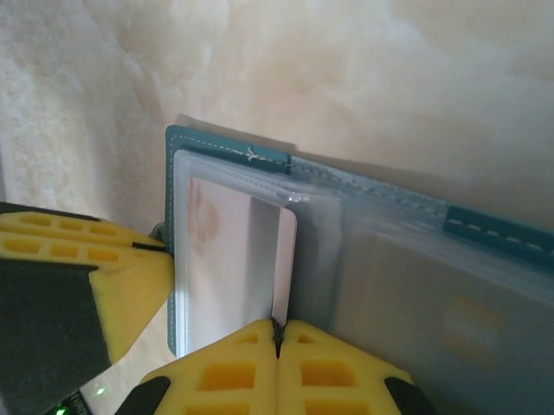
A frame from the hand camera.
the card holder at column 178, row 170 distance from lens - 12.1 cm.
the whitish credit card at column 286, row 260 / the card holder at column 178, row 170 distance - 5.6 cm.
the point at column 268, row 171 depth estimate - 9.6 cm.
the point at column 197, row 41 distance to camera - 11.1 cm.
